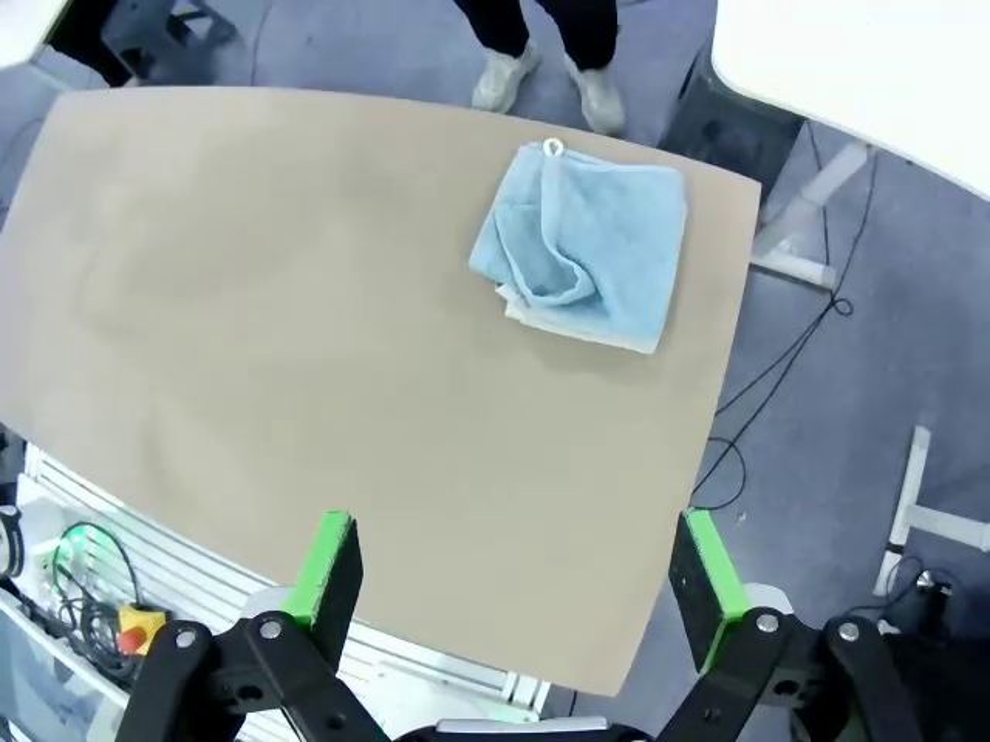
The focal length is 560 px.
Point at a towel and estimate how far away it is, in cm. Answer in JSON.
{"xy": [579, 240], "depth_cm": 52.7}
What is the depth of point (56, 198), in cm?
69.5
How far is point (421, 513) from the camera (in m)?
0.586
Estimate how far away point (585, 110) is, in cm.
145.4
